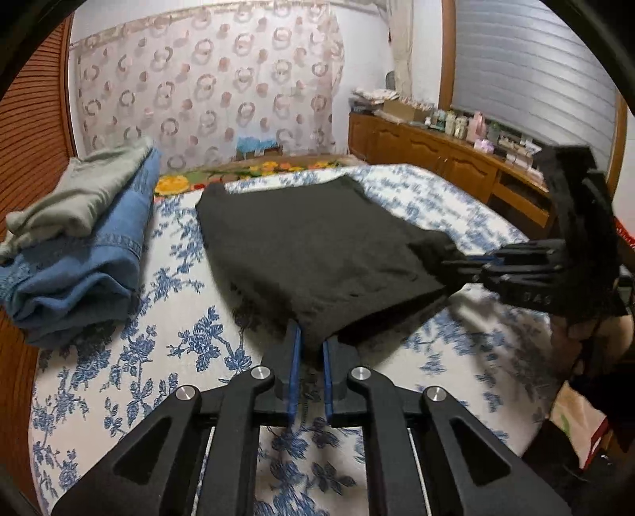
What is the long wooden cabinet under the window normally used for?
It is normally used for storing household items behind its doors and setting things on top.

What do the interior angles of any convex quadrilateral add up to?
They add up to 360 degrees.

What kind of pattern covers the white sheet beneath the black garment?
It has a blue floral pattern with leafy branches.

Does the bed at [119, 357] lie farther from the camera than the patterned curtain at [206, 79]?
No.

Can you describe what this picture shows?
A black garment lies on a floral-covered bed in front of a gripper, with a stack of folded clothes to the left and a wooden cabinet and patterned curtain in the background.

